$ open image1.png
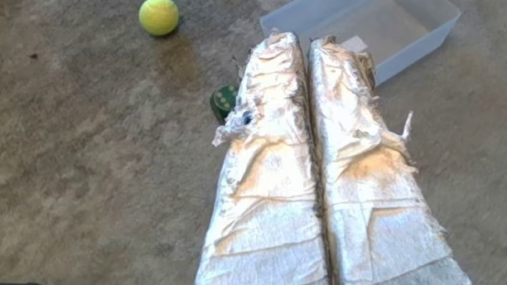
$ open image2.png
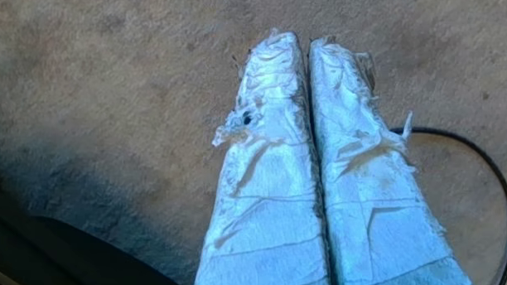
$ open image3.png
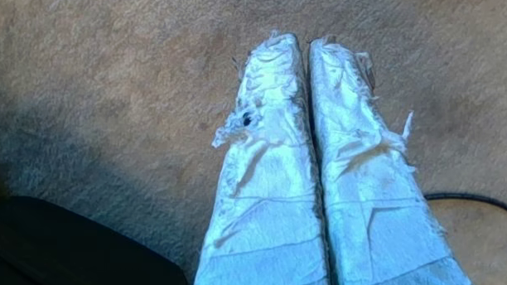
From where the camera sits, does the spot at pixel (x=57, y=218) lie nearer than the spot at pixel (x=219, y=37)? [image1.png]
yes
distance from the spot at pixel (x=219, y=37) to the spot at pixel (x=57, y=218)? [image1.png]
roughly 38.0 cm
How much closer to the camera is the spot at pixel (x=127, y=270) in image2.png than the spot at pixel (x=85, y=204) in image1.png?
28.0 cm
